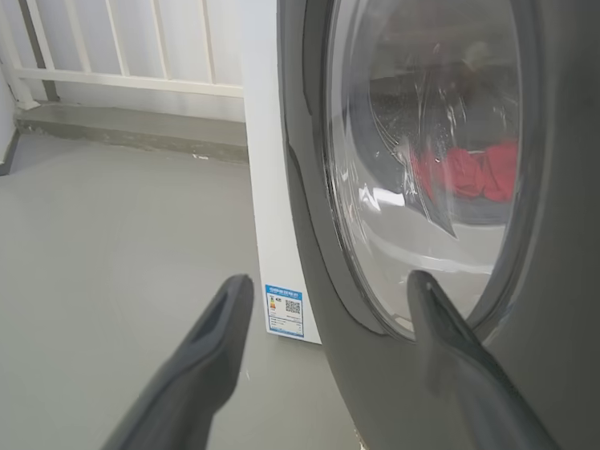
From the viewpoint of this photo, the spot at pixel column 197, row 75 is 1.29 m away.
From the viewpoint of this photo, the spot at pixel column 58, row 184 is 1.31 m away.
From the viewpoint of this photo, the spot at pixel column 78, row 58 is 1.38 m away.
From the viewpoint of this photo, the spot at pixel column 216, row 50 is 1.22 m away.
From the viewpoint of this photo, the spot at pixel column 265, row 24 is 0.46 m away.
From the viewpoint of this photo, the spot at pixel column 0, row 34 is 1.36 m away.
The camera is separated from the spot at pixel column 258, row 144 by 0.55 m.
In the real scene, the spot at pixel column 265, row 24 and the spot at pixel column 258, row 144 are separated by 0.15 m, point to point.
